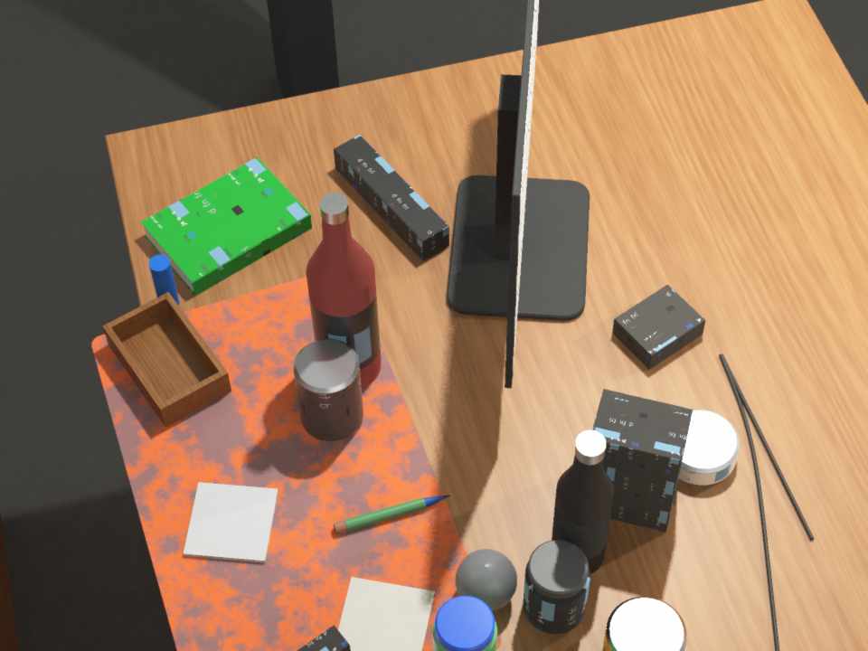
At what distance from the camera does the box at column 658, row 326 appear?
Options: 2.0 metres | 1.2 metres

2.0 metres

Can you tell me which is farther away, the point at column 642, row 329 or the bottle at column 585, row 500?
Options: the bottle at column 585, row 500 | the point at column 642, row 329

the point at column 642, row 329

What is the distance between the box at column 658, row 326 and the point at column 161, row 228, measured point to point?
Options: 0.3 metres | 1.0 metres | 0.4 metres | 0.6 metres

0.6 metres

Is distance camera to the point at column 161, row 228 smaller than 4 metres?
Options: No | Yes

Yes

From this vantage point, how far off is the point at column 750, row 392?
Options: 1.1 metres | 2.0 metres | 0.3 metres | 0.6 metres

2.0 metres

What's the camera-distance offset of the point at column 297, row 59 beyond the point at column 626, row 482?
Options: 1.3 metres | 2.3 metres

1.3 metres

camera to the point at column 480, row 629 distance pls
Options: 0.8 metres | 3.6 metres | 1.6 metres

1.6 metres

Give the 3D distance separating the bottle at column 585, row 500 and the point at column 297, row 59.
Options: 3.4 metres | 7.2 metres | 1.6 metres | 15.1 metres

1.6 metres

